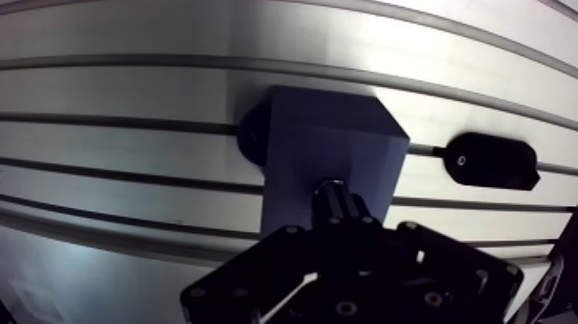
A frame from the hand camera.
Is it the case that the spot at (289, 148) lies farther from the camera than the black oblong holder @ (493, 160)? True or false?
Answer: False.
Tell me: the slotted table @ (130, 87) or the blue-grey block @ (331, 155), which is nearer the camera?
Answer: blue-grey block
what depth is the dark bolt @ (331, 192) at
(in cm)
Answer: 16
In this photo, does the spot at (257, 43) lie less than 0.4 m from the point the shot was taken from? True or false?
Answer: True.
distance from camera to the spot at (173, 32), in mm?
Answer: 203
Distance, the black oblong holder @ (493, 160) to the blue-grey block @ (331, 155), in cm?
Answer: 15
